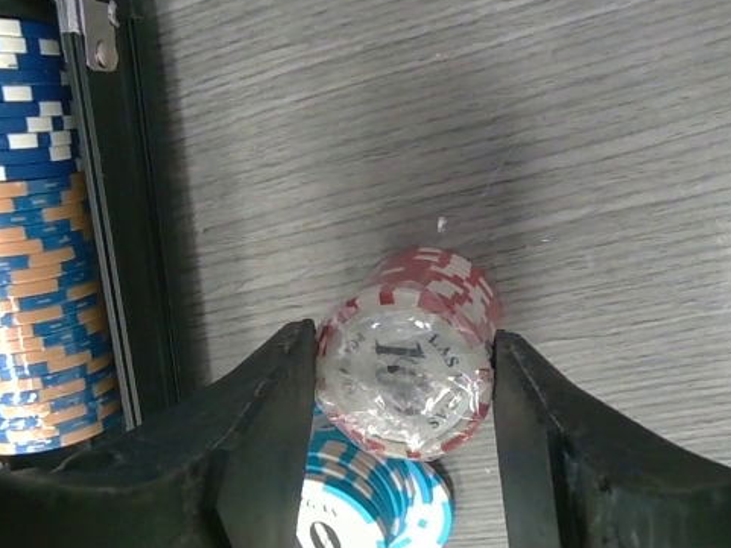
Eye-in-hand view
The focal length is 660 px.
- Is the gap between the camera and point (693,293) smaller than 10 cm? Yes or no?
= No
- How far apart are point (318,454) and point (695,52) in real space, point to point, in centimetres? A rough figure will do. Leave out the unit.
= 13
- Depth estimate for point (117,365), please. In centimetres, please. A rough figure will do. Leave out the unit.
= 17
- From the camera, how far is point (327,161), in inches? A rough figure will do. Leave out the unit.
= 7
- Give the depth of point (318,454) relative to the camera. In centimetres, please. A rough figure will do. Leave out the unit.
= 17
